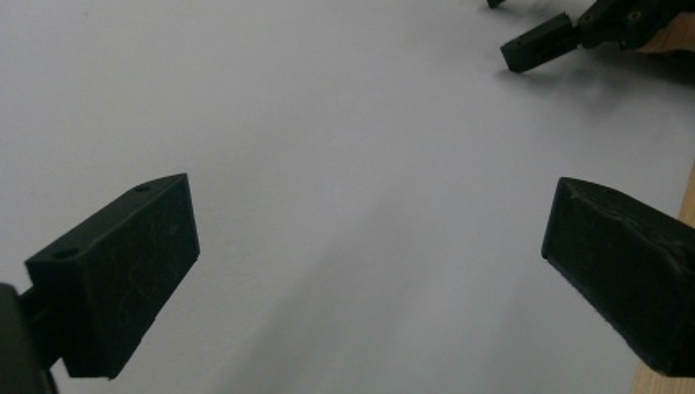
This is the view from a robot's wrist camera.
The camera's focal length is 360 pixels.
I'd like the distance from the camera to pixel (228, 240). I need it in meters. Approximately 0.165 meters.
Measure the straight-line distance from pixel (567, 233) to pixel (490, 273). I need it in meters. Approximately 0.091 meters.
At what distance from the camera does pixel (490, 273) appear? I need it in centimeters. Approximately 16.7 centimeters.
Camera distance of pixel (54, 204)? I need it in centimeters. Approximately 16.7 centimeters.
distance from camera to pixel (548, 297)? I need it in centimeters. Approximately 16.2 centimeters.
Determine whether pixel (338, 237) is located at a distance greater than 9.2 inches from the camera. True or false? False.
